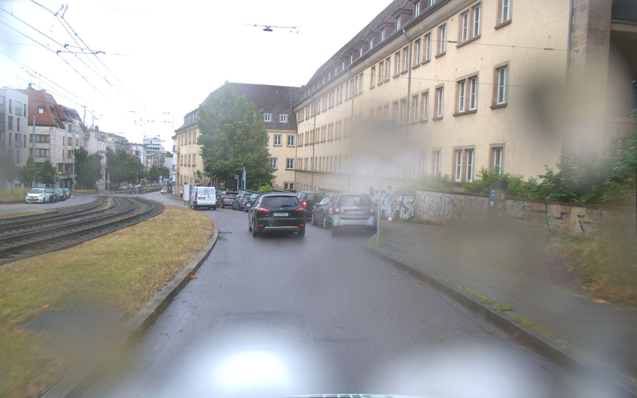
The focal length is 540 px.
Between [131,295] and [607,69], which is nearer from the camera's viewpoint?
[131,295]

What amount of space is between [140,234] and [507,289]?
11.7 m

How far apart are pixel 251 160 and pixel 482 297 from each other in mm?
59258

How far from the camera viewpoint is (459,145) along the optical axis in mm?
31259

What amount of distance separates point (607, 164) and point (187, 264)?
15226 millimetres

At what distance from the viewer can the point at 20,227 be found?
65.3ft

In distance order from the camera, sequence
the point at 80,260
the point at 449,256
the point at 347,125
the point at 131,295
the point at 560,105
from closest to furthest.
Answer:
the point at 131,295 → the point at 80,260 → the point at 449,256 → the point at 560,105 → the point at 347,125

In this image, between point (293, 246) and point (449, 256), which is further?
point (293, 246)

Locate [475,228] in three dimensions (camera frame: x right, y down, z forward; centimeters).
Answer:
(350, 71, 1234)

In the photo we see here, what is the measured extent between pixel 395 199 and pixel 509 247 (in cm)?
1659

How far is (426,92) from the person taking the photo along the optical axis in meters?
37.1

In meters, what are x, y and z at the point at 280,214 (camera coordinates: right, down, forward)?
(-1.41, 0.57, 17.41)

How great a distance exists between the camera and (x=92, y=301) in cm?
651

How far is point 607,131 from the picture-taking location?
70.0 ft

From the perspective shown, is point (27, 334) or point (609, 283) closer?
point (27, 334)

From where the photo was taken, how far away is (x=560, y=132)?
2217 centimetres

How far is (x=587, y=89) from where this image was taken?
68.2 ft

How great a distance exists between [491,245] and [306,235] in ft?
26.4

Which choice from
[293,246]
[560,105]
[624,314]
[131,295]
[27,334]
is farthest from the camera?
[560,105]

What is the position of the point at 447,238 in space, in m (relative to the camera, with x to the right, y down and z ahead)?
(3.74, 1.23, 16.13)

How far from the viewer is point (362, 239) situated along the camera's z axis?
53.1ft

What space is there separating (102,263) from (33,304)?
3621mm

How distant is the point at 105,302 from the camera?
6573 mm
